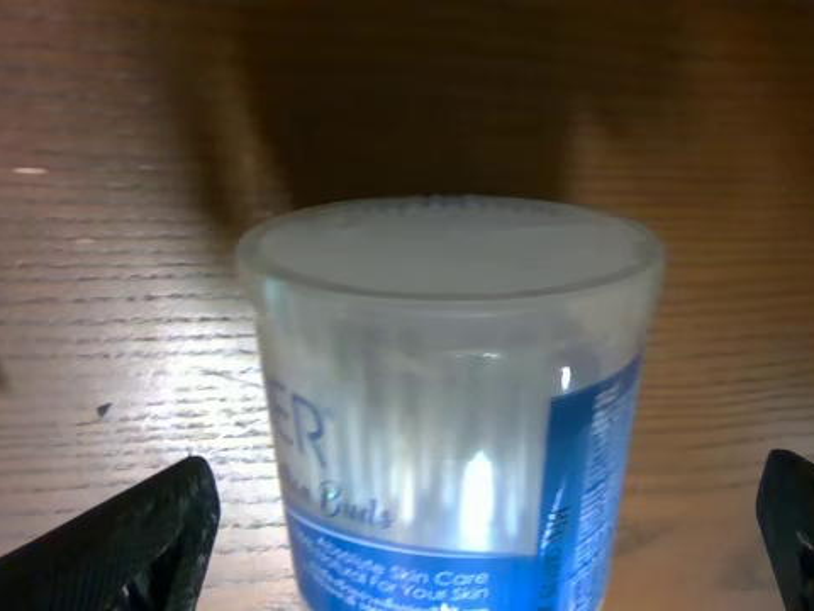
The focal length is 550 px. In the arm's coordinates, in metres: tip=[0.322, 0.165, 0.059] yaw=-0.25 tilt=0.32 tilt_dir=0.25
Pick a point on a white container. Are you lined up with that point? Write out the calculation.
White container: pixel (492, 421)
Going straight down, the gripper lands at: (476, 503)
Error right in the picture ≈ 0.002 m
Error up in the picture ≈ 0.016 m
Picture right, in the arm's axes = (cos(yaw), sin(yaw)) = (cos(-0.25), sin(-0.25)) = (0.969, -0.247)
Picture up, in the arm's axes = (-sin(yaw), cos(yaw)) = (0.247, 0.969)
Move = error right * picture right + error up * picture up = 0.002 * (0.969, -0.247) + 0.016 * (0.247, 0.969) = (0.006, 0.015) m
Target = tip + move = (0.322, 0.165) + (0.006, 0.015) = (0.328, 0.180) m
Distance to move = sqrt(0.006^2 + 0.015^2) = 0.016 m
Lined up (within 0.02 m)? 0.016 < 0.02, so yes
